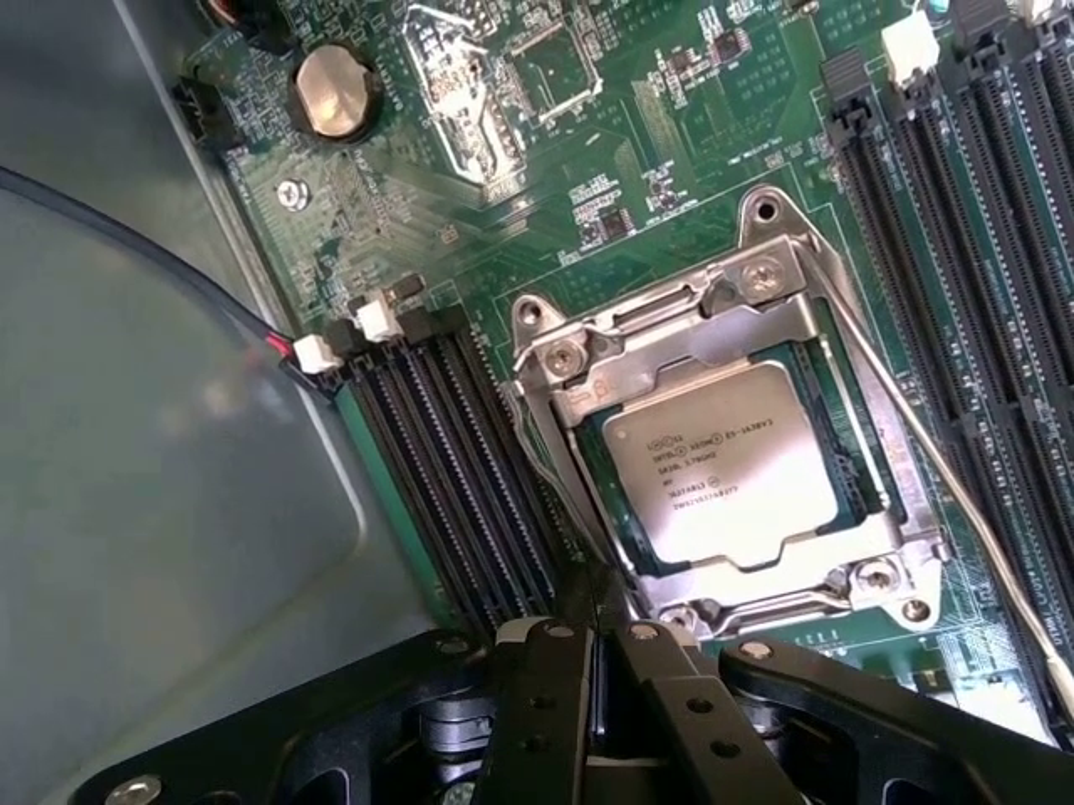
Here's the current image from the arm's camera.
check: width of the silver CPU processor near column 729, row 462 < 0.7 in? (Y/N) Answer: N
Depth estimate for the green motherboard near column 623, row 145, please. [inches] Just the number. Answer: 6
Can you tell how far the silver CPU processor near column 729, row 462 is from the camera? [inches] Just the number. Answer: 6
